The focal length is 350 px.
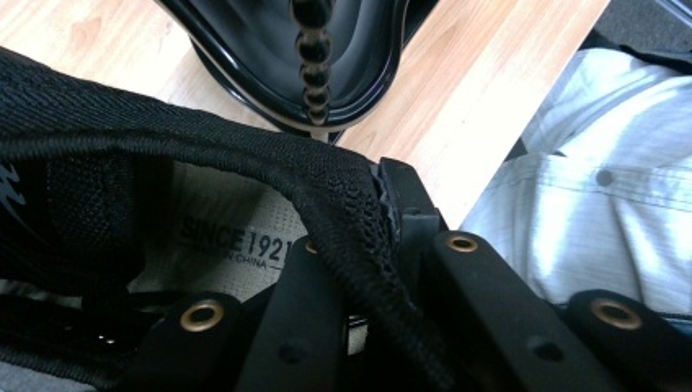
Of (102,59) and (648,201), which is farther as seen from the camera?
(102,59)

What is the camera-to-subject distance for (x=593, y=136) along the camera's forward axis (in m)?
0.38

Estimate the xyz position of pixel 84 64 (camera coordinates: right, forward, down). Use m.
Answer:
(-0.256, 0.345, -0.129)

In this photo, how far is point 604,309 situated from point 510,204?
1.247 feet

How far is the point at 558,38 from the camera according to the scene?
1.241 feet

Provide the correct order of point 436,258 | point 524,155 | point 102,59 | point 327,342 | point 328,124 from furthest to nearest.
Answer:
point 524,155, point 102,59, point 328,124, point 436,258, point 327,342

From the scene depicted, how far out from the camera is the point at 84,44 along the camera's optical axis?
0.34m

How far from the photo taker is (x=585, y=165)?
0.36 m

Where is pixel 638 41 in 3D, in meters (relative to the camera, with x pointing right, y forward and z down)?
(0.876, 1.043, -0.457)

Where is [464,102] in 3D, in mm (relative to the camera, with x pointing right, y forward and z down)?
(125, 368, -97)

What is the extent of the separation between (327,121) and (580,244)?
0.29 meters

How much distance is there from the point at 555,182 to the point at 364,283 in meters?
0.37

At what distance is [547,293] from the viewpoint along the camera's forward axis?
366 millimetres

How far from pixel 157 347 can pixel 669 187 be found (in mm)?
408

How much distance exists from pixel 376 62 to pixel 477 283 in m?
0.22

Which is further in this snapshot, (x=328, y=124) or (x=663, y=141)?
(x=663, y=141)

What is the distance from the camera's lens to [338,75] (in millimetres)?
253

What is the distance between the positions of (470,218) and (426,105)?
14.7 centimetres

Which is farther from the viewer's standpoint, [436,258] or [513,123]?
[513,123]

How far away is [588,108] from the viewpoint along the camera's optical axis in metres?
0.41

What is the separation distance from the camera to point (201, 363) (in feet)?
0.17

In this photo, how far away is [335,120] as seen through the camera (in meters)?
0.25

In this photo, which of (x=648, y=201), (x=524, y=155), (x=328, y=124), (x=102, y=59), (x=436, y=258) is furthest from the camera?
(x=524, y=155)
